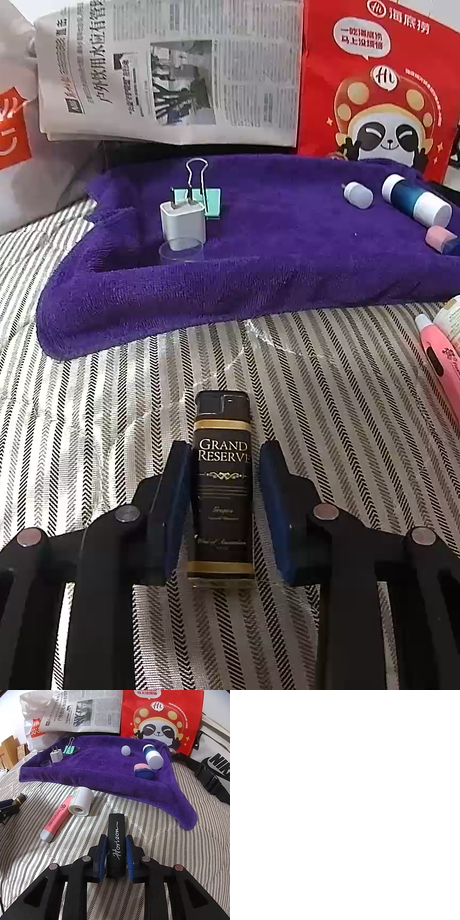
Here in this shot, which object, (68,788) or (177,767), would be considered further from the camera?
(177,767)

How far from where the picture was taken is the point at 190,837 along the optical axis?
4.81 inches

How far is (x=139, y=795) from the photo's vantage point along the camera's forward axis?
0.153m

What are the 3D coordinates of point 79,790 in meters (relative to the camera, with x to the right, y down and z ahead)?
(-0.047, -0.020, 0.139)

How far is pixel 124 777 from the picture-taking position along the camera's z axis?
142mm

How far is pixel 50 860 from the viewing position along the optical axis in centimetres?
10.2

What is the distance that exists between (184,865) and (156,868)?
0.076 meters

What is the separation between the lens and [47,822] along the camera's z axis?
13.8cm

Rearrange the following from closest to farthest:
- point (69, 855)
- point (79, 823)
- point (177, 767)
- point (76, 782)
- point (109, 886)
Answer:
point (109, 886) < point (69, 855) < point (79, 823) < point (76, 782) < point (177, 767)

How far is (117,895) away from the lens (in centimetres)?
8.3

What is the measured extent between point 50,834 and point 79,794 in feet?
0.212

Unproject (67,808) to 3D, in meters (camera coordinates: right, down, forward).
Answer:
(-0.066, 0.004, 0.142)

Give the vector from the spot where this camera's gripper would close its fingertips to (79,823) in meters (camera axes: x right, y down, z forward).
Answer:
(-0.051, -0.018, 0.012)

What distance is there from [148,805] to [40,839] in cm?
16.7

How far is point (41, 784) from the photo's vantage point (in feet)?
0.649

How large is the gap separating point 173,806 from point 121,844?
8.9 cm

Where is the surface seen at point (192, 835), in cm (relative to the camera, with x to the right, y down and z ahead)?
(11.3, 4.3, 12.5)

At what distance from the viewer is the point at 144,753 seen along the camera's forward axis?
0.238m

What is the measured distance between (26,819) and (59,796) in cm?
7.3

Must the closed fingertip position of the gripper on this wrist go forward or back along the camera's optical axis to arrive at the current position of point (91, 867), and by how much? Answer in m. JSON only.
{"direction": "back", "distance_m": 0.059}

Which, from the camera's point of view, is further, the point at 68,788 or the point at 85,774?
the point at 68,788

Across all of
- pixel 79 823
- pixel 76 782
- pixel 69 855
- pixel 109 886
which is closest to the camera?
pixel 109 886

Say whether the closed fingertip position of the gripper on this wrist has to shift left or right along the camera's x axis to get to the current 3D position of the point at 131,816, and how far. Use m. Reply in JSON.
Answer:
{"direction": "right", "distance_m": 0.020}

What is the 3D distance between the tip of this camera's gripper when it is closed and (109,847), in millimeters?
23

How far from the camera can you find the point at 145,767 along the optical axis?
0.616 feet

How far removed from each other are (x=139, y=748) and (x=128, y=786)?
0.625ft

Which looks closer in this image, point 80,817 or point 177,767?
point 80,817
